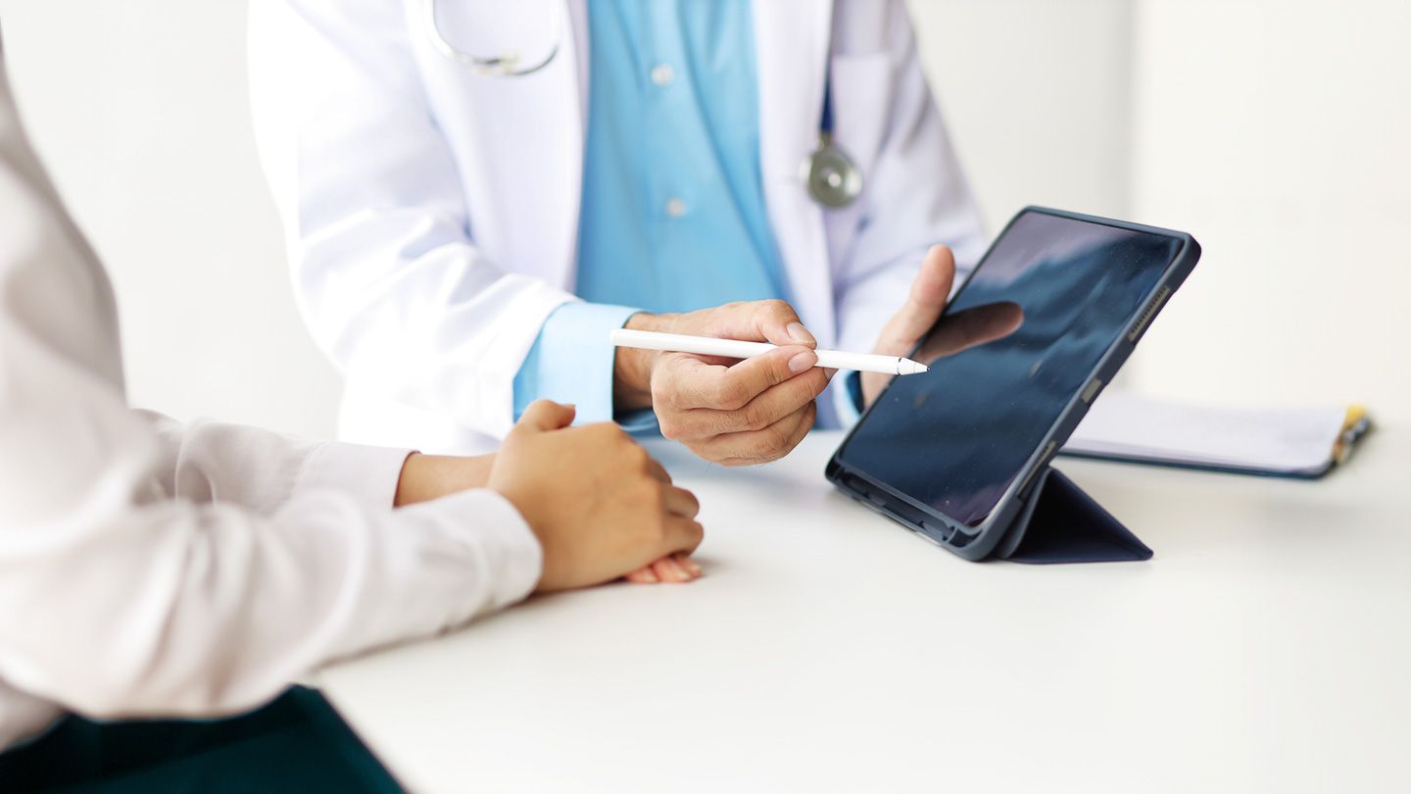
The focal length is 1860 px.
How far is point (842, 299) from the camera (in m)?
1.407
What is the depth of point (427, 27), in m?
1.210
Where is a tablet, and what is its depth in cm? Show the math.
Position in the image: (1010, 378)
Opposite edges: (889, 515), (1138, 226)
Span in pixels = sqrt((1138 - 889)^2 + (515 - 226)^2) = 381 px
True span ≈ 19.0 cm
Depth = focal length * true span / span in pixels = 1860 * 19.0 / 381 = 92.8 cm
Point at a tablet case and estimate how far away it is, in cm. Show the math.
Position in the image: (1067, 527)
Opposite edges: (1015, 519), (1150, 550)
Span in pixels = sqrt((1150 - 1015)^2 + (550 - 519)^2) = 139 px
True span ≈ 6.8 cm
Depth = focal length * true span / span in pixels = 1860 * 6.8 / 139 = 91.0 cm
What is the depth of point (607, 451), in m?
0.876
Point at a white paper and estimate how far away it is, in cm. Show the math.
Position in the image: (1211, 435)
Opposite edges: (1078, 426), (1335, 441)
Span in pixels = sqrt((1335 - 1078)^2 + (441 - 426)^2) = 257 px
True span ≈ 16.0 cm
Depth = focal length * true span / span in pixels = 1860 * 16.0 / 257 = 115.8 cm
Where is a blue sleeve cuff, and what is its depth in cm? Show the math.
Position in the image: (573, 361)
Opposite edges: (516, 420), (605, 304)
Span in pixels = sqrt((605 - 516)^2 + (420 - 304)^2) = 146 px
True span ≈ 8.6 cm
Depth = focal length * true span / span in pixels = 1860 * 8.6 / 146 = 109.6 cm
